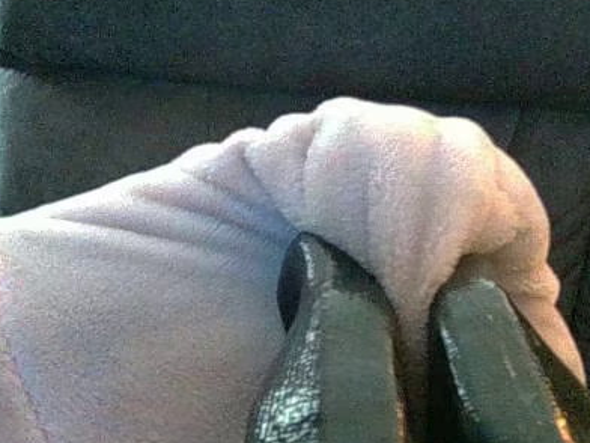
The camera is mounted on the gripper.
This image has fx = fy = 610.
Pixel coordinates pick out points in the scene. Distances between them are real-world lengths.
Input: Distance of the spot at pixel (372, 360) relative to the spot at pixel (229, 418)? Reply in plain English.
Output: About 3.8 cm apart.
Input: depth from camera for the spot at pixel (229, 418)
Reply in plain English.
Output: Around 9.2 cm.
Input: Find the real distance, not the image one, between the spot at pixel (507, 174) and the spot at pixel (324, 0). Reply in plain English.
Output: Around 48.2 cm, point to point.
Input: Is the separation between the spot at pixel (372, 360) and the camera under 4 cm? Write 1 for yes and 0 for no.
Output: 0
